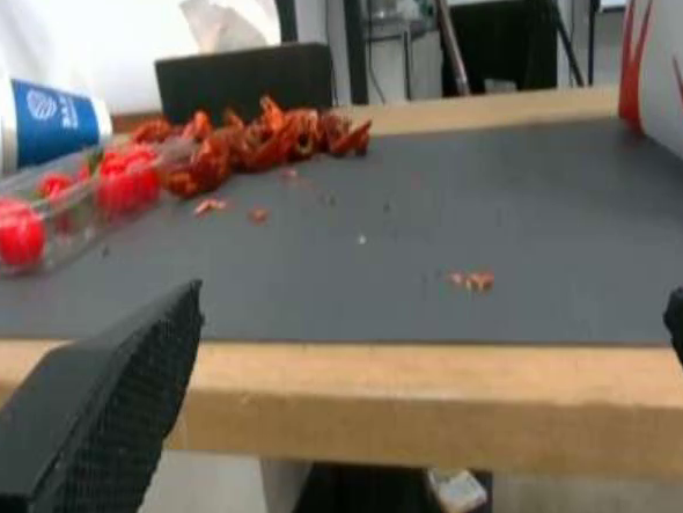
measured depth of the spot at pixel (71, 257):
368 mm.
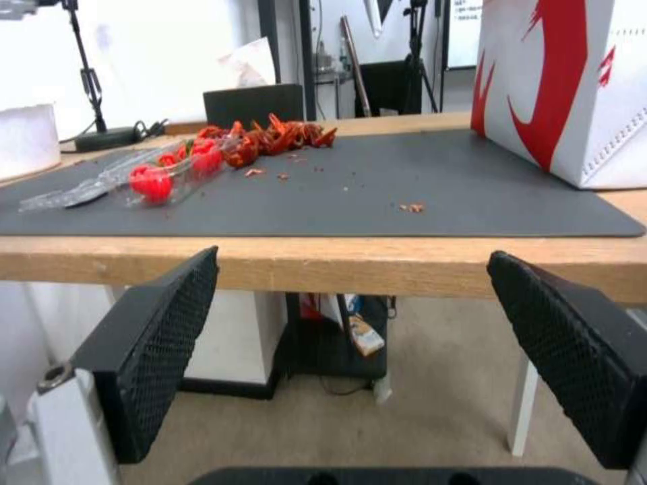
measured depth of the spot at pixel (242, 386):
1209 mm.
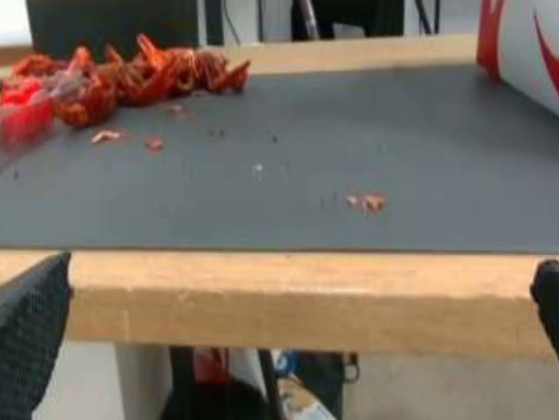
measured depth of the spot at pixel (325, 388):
1365 mm.
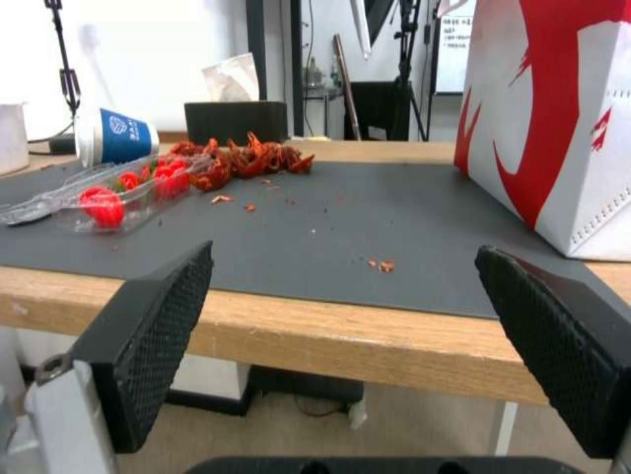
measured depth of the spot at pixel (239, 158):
501 mm.
